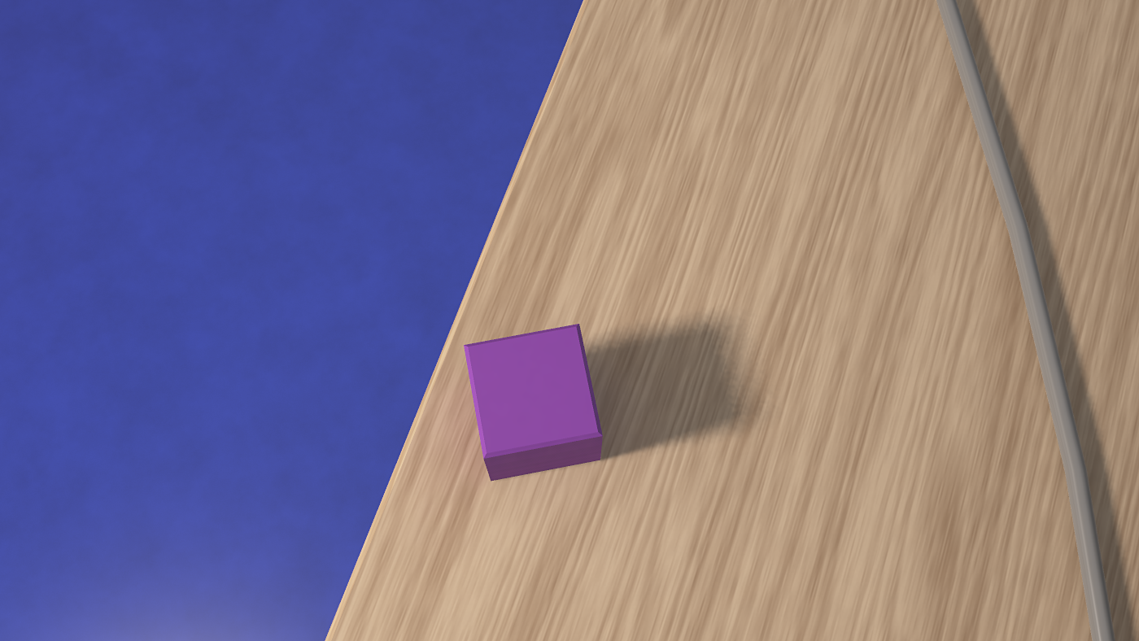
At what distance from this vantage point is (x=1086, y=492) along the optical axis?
0.326m

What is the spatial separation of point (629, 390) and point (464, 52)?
108.0 centimetres

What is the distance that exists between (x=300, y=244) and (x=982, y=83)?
101.0 cm

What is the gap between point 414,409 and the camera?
1232 millimetres

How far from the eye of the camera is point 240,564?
1183mm

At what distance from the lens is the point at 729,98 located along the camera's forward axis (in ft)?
1.217

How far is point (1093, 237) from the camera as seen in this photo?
0.356 metres

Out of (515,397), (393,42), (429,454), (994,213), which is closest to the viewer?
(515,397)

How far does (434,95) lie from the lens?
53.04 inches

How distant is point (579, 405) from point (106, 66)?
47.71 inches

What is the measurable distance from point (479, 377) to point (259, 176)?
1066mm

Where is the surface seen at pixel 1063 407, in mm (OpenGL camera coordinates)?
(135, -24, -334)

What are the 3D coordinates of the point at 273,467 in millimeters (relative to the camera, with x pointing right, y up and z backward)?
(-294, -146, -1214)

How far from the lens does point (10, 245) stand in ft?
4.237

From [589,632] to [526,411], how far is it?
6.2 centimetres

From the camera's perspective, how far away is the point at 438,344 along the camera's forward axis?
1.254 metres

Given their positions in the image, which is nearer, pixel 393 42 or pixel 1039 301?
pixel 1039 301

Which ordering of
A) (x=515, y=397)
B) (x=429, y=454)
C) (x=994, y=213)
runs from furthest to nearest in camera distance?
(x=994, y=213) → (x=429, y=454) → (x=515, y=397)

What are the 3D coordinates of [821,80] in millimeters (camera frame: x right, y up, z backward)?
(77, 73, -373)

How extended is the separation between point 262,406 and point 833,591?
987 millimetres

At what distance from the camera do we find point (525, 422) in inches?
12.09

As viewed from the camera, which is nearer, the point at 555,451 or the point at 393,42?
the point at 555,451
